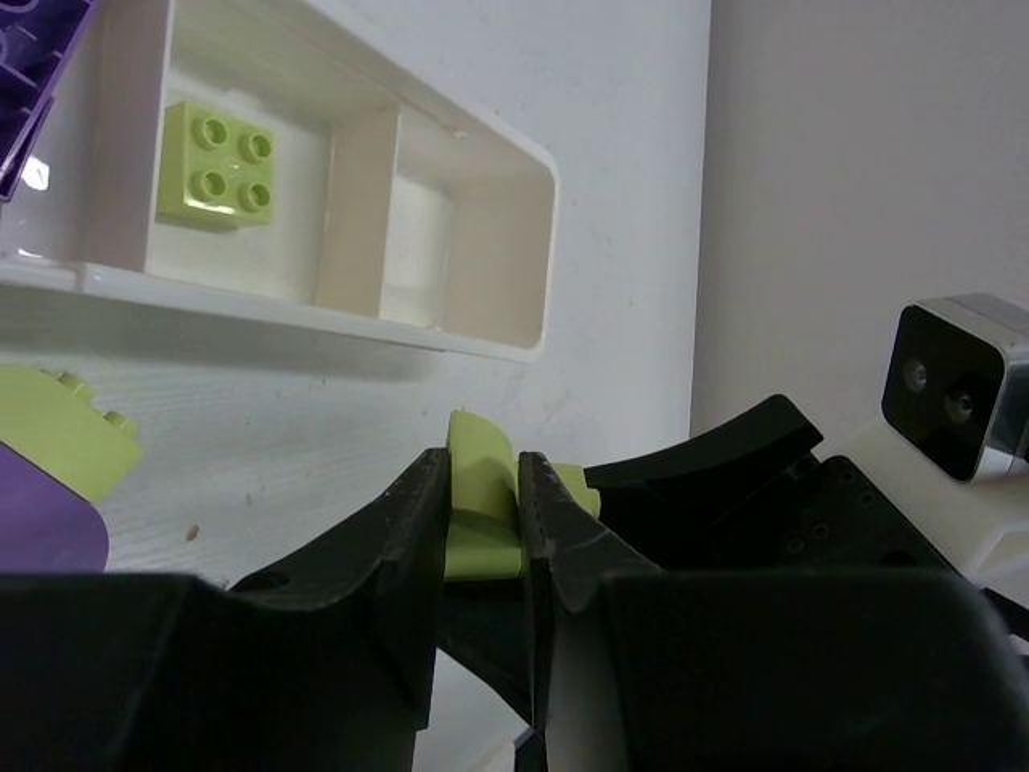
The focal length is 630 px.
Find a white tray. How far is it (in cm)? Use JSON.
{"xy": [409, 237], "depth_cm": 30.0}
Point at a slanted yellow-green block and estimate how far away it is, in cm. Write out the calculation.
Position in the image: (87, 449)
Edges: (34, 463), (88, 386)
Span in the image = sqrt((88 - 34)**2 + (463 - 386)**2) = 94 px
Physical span ~ 2.3 cm
Distance = focal length * physical span / span in the image = 630 * 2.3 / 94 = 15.4 cm
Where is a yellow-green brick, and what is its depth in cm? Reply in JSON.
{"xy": [216, 156], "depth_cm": 19.7}
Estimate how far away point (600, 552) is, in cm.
8.6
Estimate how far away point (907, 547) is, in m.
0.155
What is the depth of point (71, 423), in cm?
16.4
